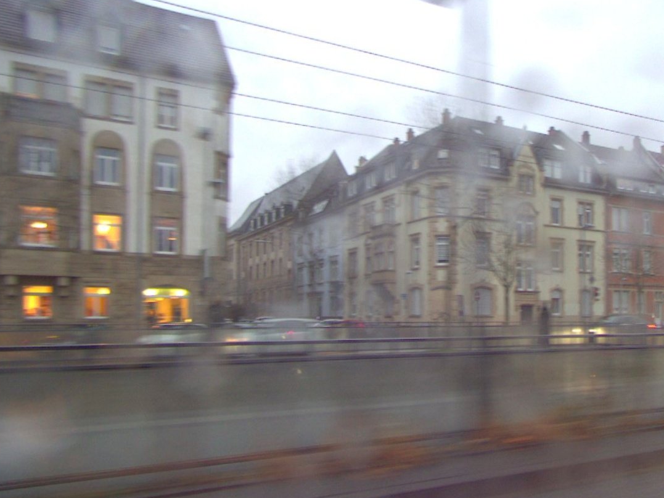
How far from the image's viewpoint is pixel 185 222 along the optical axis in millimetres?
36824

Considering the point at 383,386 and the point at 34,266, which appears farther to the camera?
the point at 34,266

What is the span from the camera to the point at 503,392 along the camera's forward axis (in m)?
5.53

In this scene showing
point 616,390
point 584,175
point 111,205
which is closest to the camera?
point 616,390

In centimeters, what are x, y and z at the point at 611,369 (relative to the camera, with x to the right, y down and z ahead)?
(291, 120, 595)

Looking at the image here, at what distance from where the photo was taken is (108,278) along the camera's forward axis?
3497 centimetres

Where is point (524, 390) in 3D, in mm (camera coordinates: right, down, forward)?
(1864, 1314, 5629)

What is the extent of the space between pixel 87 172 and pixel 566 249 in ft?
116

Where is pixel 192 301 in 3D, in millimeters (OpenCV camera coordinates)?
(-7978, 2967, 36591)

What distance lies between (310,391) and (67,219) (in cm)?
3179

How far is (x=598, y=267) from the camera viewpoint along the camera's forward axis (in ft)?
164

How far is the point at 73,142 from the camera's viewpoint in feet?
113

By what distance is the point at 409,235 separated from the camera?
47376 mm

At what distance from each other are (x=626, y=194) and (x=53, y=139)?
44.0m

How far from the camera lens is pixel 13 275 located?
109ft

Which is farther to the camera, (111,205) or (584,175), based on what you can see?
(584,175)

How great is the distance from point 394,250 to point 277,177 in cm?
2055

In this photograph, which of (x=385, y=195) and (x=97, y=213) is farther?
(x=385, y=195)

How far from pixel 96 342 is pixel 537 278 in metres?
38.2

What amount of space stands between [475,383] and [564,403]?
0.92 metres

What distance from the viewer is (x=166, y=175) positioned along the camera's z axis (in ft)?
140

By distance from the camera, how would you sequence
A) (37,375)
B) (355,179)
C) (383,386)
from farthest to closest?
1. (355,179)
2. (37,375)
3. (383,386)

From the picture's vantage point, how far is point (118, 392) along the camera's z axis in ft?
13.6
